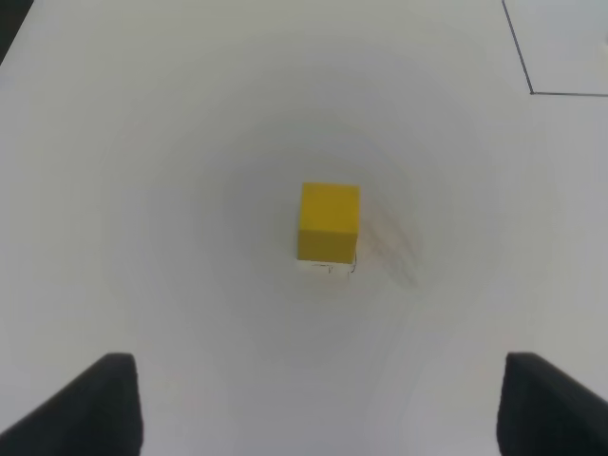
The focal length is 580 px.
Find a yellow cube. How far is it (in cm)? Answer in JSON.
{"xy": [328, 232], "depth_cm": 32.8}
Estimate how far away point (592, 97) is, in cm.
44.5
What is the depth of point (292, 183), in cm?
39.6
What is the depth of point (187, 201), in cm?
38.7
